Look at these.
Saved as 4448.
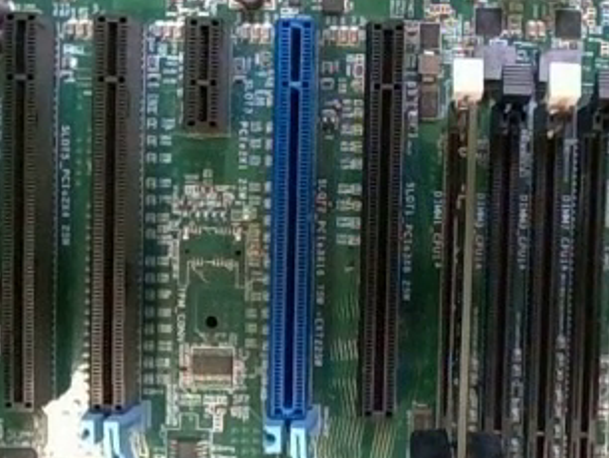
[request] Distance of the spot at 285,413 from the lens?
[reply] 177 millimetres
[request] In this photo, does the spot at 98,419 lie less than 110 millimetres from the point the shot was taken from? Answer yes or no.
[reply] No
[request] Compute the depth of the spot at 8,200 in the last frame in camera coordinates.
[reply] 183 millimetres
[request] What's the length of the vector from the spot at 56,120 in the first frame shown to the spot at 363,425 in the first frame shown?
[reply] 100 millimetres
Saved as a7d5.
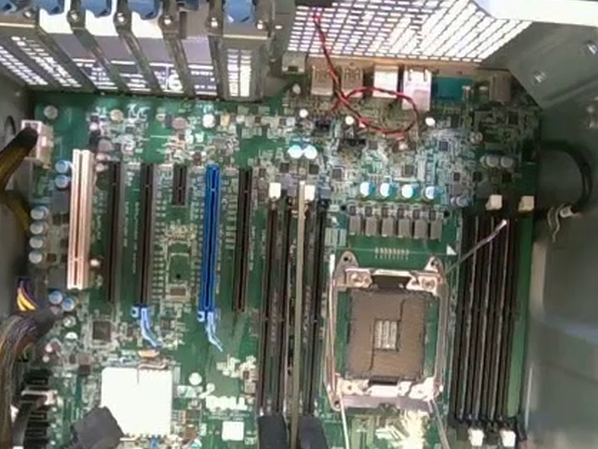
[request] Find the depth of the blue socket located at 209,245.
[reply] 344 millimetres
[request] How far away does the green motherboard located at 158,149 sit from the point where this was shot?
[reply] 350 millimetres
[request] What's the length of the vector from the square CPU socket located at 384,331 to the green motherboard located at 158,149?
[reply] 183 millimetres
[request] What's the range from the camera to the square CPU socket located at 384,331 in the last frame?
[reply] 361 millimetres
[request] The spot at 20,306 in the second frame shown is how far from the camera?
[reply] 306 millimetres
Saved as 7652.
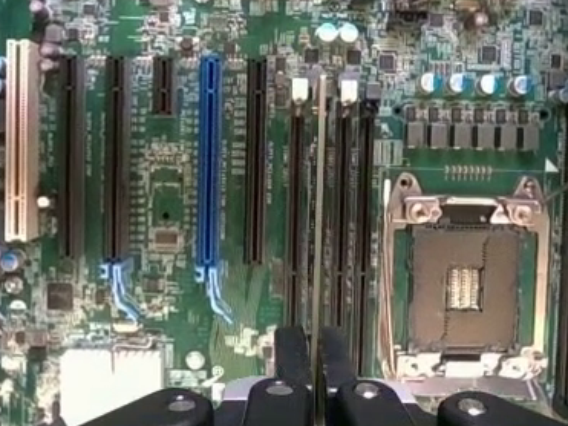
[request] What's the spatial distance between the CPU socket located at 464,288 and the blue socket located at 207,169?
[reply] 127 millimetres
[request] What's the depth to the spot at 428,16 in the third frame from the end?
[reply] 180 millimetres
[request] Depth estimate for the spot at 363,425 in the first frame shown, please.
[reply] 184 millimetres
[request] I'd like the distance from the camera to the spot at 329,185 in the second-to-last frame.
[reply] 361 millimetres
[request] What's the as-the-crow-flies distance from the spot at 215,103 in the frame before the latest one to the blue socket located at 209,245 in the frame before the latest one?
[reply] 89 millimetres
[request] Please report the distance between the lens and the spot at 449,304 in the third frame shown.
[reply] 276 millimetres
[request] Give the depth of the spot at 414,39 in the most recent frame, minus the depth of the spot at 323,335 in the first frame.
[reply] 80 millimetres
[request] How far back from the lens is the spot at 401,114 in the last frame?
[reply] 267 millimetres
